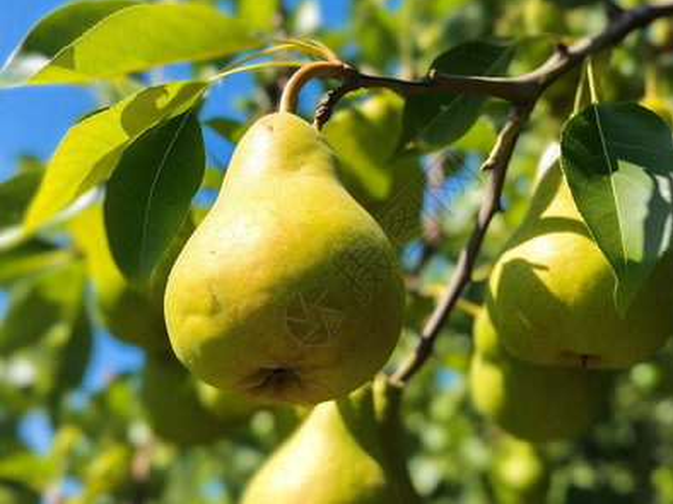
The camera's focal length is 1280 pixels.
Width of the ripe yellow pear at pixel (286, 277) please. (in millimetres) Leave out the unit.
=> 81
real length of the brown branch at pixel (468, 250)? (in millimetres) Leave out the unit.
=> 108
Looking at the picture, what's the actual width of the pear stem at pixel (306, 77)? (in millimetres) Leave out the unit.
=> 5
